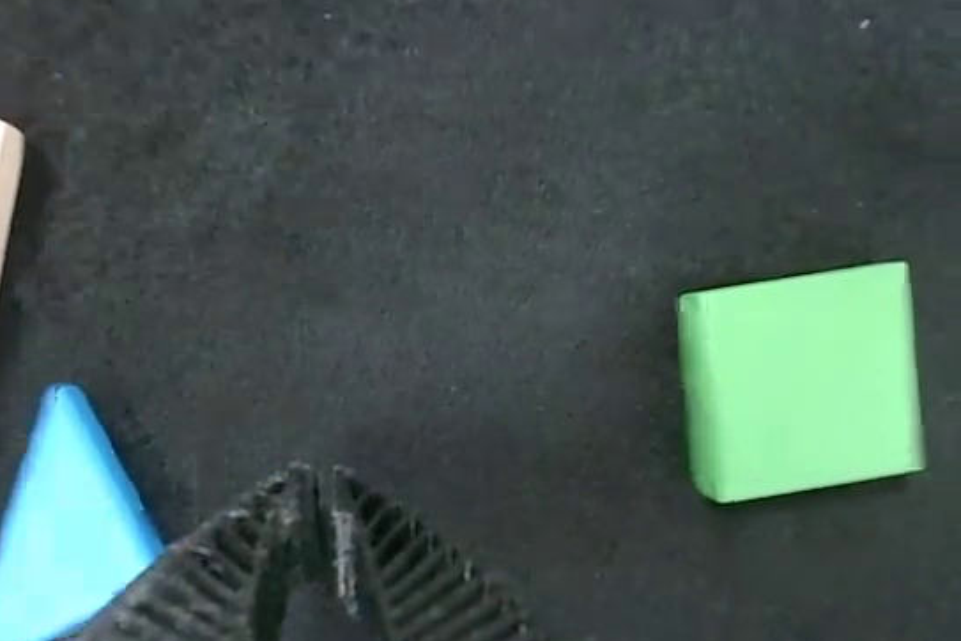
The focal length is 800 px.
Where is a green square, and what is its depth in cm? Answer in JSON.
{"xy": [800, 383], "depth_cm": 13.1}
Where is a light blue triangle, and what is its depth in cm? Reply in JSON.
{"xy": [55, 533], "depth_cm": 12.5}
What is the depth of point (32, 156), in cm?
12.8
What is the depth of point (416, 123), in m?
0.132
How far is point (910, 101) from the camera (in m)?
0.139
